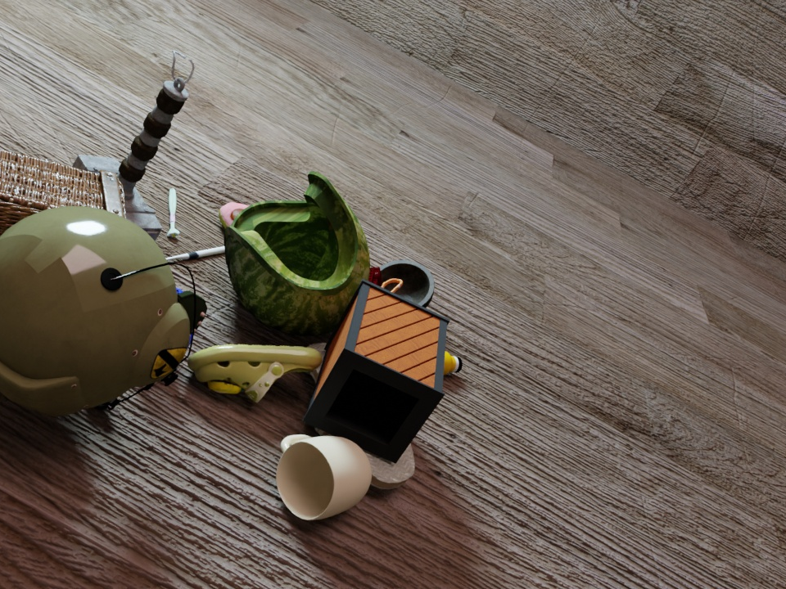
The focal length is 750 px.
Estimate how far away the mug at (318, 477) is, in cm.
95.9
